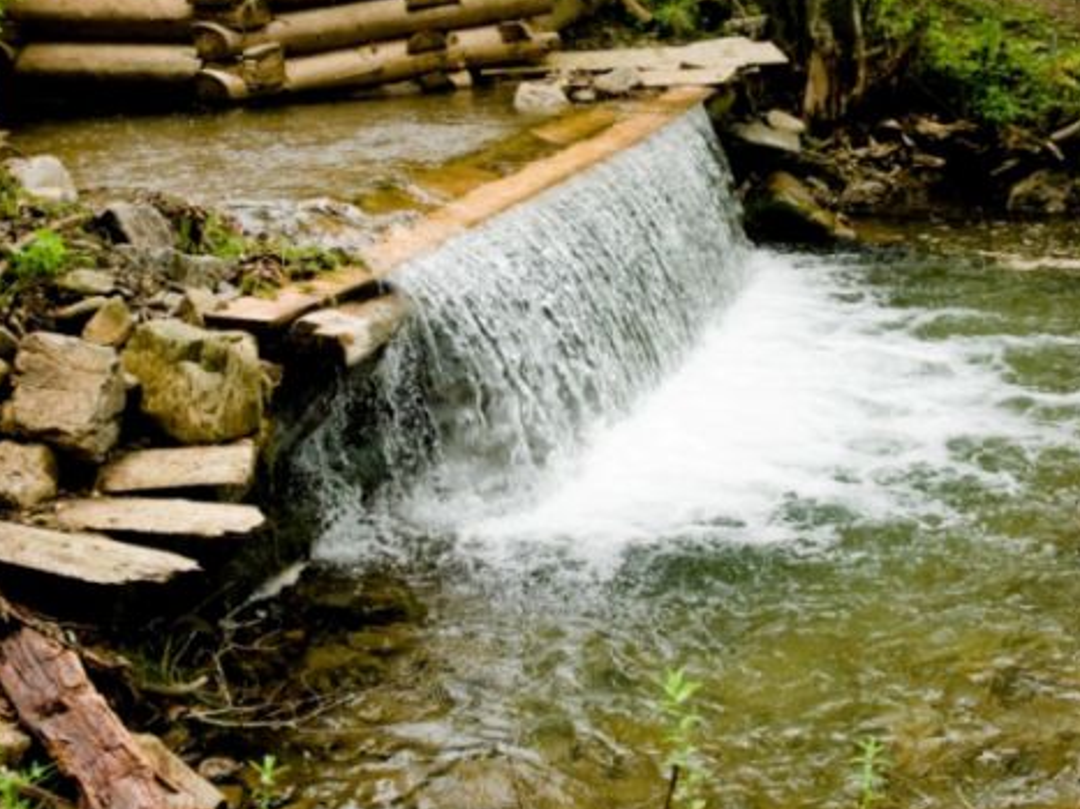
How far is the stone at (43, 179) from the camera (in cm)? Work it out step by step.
Endpoints: (9, 174), (71, 174)
Real size ≈ 30.8 cm
Apparent size = 71 - 9 = 62 px
Focal length ≈ 1320 px
Distance = focal length * real size / apparent size = 1320 * 30.8 / 62 = 655.7 cm
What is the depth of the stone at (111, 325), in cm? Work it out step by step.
Endpoints: (122, 298), (86, 341)
Real size ≈ 21.5 cm
Apparent size = sqrt((122 - 86)^2 + (341 - 298)^2) = 56 px
Distance = focal length * real size / apparent size = 1320 * 21.5 / 56 = 506.8 cm
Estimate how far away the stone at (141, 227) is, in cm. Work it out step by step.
Endpoints: (98, 220), (172, 228)
Real size ≈ 33.7 cm
Apparent size = sqrt((172 - 98)^2 + (228 - 220)^2) = 74 px
Distance = focal length * real size / apparent size = 1320 * 33.7 / 74 = 601.1 cm
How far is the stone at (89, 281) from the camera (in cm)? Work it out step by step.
Endpoints: (54, 279), (115, 283)
Real size ≈ 24.8 cm
Apparent size = sqrt((115 - 54)^2 + (283 - 279)^2) = 61 px
Distance = focal length * real size / apparent size = 1320 * 24.8 / 61 = 536.7 cm
